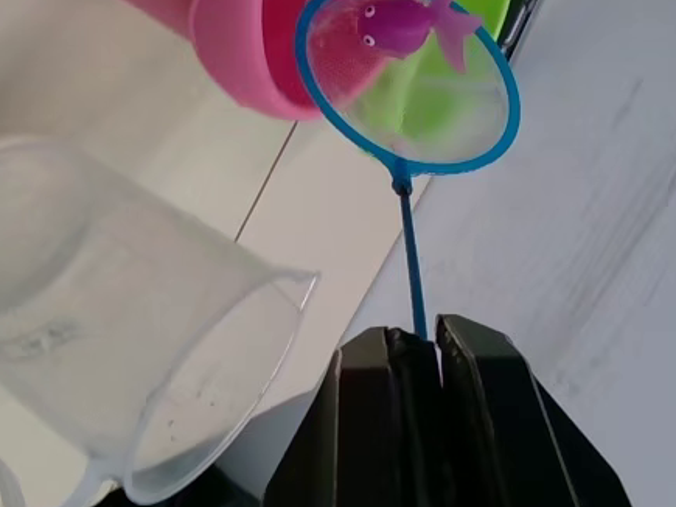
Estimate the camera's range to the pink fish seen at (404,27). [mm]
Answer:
~179 millimetres
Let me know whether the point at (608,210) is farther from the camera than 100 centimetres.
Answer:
no
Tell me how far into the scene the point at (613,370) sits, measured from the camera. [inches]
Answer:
~23.6 inches
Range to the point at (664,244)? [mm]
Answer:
~582 millimetres
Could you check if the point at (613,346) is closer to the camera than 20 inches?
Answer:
no
